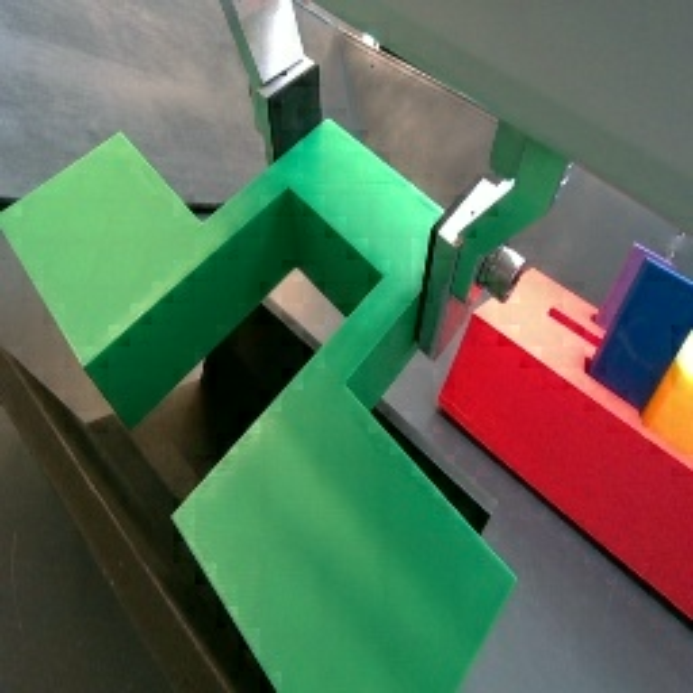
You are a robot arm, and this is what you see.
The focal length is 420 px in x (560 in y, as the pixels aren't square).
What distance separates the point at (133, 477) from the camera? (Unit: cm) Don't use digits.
Fourteen centimetres
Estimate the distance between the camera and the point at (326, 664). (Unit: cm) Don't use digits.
Eight centimetres
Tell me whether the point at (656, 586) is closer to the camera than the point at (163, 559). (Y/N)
N
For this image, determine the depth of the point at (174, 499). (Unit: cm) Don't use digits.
Fourteen centimetres
